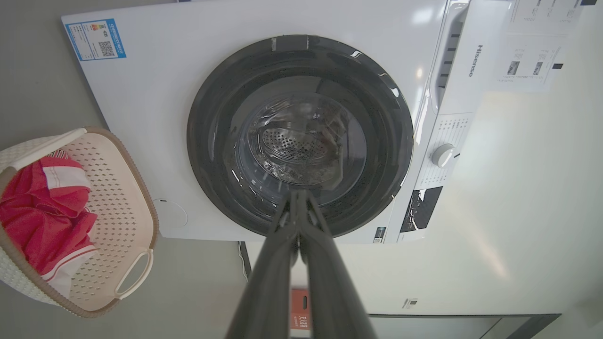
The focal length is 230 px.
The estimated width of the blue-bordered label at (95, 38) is 0.070 meters.
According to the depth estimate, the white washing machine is 0.477 meters from the camera.
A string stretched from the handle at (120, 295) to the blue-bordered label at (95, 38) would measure 0.495 meters.
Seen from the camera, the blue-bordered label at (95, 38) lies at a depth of 0.432 meters.
